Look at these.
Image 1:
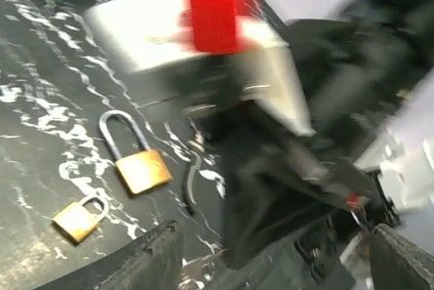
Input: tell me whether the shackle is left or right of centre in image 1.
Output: left
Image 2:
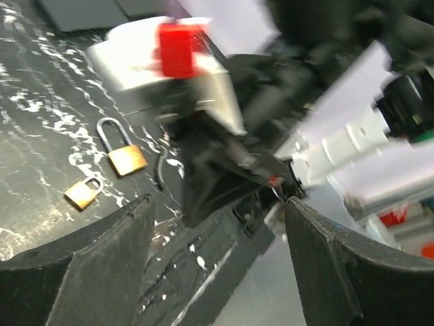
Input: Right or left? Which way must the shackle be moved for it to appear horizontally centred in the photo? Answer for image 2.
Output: right
